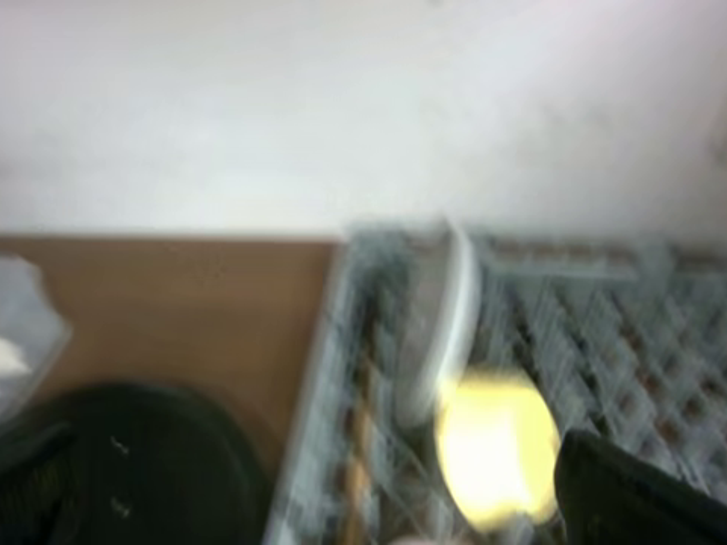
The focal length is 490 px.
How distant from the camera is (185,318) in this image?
628mm

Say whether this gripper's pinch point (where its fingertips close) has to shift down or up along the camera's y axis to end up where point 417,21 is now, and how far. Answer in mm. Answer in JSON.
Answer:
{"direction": "up", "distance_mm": 317}

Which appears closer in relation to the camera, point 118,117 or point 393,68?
point 393,68

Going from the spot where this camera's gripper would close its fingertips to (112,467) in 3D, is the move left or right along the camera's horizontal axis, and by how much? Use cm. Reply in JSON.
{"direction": "left", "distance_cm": 24.1}

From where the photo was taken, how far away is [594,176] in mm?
671

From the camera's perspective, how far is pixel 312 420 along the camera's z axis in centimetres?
40.9

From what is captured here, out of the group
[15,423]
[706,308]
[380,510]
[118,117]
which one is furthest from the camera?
[118,117]

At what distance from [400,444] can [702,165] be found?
0.52 meters

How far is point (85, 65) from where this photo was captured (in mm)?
605

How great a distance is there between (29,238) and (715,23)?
0.98 m

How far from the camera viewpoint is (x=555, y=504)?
419mm

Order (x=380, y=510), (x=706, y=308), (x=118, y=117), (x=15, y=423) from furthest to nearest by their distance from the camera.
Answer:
(x=118, y=117)
(x=706, y=308)
(x=15, y=423)
(x=380, y=510)

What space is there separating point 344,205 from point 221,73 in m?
0.24

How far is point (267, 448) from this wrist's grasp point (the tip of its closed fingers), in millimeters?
426

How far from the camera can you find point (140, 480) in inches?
17.96

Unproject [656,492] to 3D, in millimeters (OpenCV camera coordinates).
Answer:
(41, 31, 72)

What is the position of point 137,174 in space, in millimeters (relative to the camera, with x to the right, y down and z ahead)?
(-339, -146, 706)

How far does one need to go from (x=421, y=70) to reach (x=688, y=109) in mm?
316

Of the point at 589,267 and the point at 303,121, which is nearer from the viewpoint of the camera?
the point at 589,267

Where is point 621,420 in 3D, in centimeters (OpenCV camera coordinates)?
(24.2, 13.9, 48.5)

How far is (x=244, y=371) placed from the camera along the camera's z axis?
562mm

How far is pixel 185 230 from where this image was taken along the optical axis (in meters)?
0.77

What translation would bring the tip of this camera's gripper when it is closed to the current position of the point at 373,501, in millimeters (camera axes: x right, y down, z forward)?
(17, 162, 329)

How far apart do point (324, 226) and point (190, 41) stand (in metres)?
0.31

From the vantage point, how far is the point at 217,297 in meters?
0.66

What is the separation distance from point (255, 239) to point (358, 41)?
1.058 feet

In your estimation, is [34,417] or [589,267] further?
[589,267]
